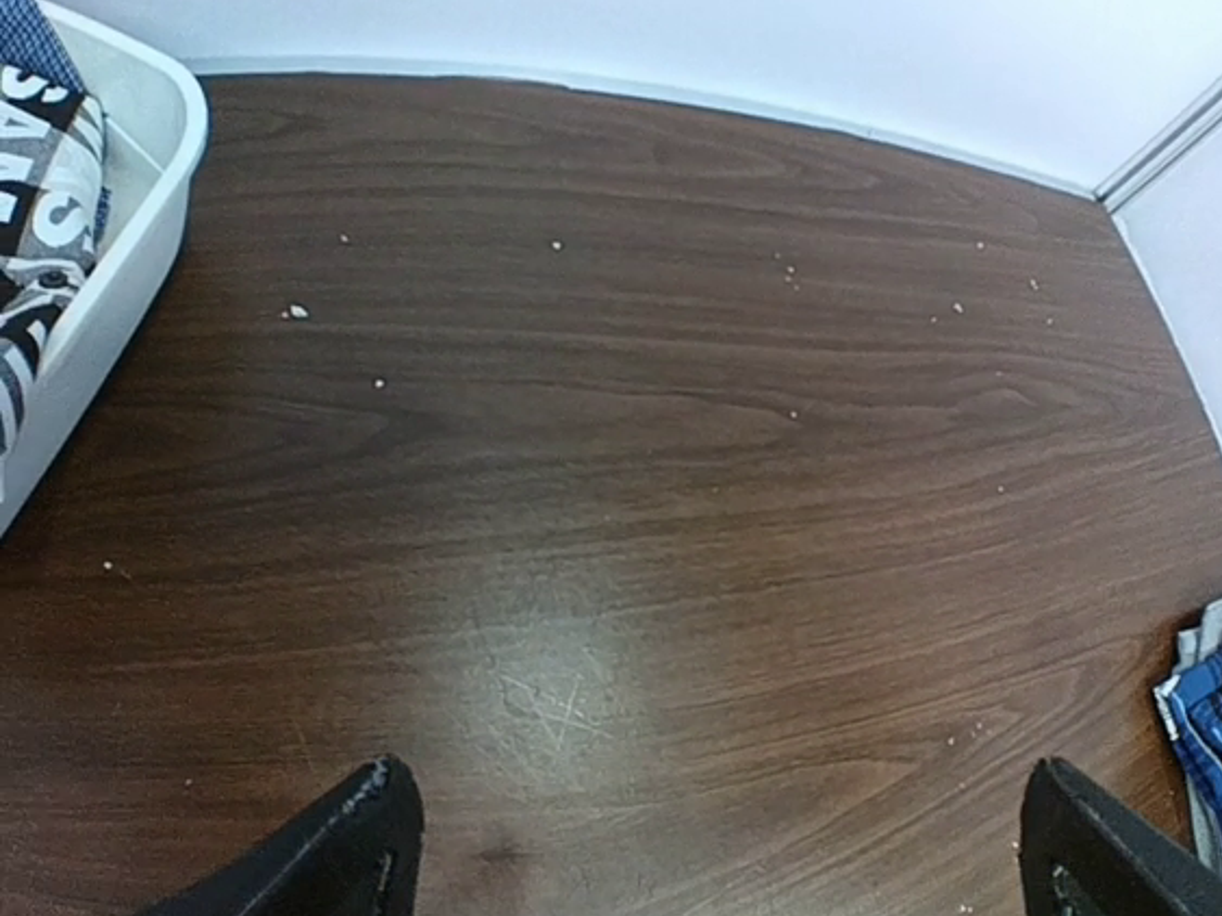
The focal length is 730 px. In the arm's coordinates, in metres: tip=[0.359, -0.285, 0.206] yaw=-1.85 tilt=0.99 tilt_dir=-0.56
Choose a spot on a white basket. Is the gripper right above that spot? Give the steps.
White basket: pixel (153, 96)
Spot straight below the gripper: (516, 797)
Offset right in the image ~ -0.224 m
Offset up in the image ~ 0.246 m
Image right, in the arm's axes = (cos(yaw), sin(yaw)) = (cos(-1.85), sin(-1.85)) = (-0.276, -0.961)
Image up, in the arm's axes = (-sin(yaw), cos(yaw)) = (0.961, -0.276)
Move = offset right * image right + offset up * image up = -0.224 * (-0.276, -0.961) + 0.246 * (0.961, -0.276) = (0.298, 0.147) m
Goal = tip + move = (0.359, -0.285) + (0.298, 0.147) = (0.657, -0.138) m
Distance to move = sqrt(0.298**2 + 0.147**2) = 0.332 m
Lined up (within 0.02 m)? 0.332 >= 0.02, so no
